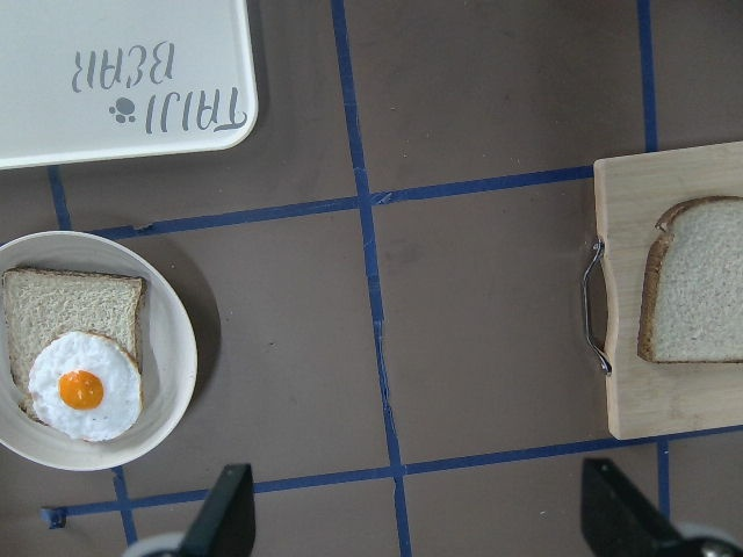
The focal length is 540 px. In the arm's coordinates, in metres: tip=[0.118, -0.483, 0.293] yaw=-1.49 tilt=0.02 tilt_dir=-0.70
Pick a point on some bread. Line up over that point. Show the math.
Bread: pixel (692, 289)
Where the gripper would land: (384, 313)
Offset right in the image ≈ 0.246 m
Offset up in the image ≈ 0.017 m
Image right, in the arm's axes = (cos(yaw), sin(yaw)) = (cos(-1.49), sin(-1.49)) = (0.081, -0.997)
Image up, in the arm's axes = (-sin(yaw), cos(yaw)) = (0.997, 0.081)
Move = offset right × image right + offset up × image up = 0.246 × (0.081, -0.997) + 0.017 × (0.997, 0.081) = (0.037, -0.244) m
Target = tip + move = (0.118, -0.483) + (0.037, -0.244) = (0.155, -0.727) m
Distance to move = √(0.037² + (-0.244)²) = 0.247 m
Already lined up (within 0.02 m)? 0.247 ≥ 0.02, so no
